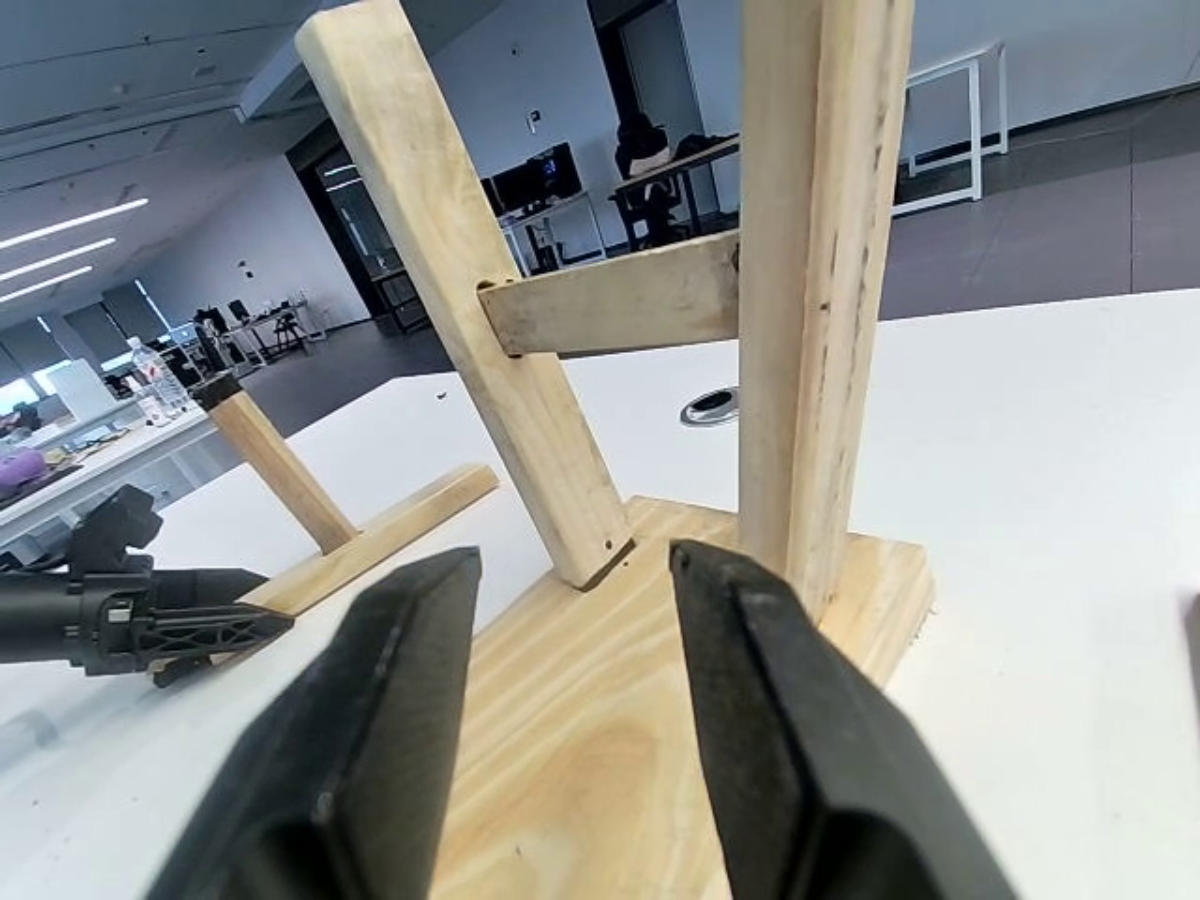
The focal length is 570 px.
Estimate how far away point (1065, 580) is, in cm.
20.4
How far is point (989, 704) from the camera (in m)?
0.178
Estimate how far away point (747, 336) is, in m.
0.145
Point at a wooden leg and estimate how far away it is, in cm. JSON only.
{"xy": [360, 47], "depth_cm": 18.3}
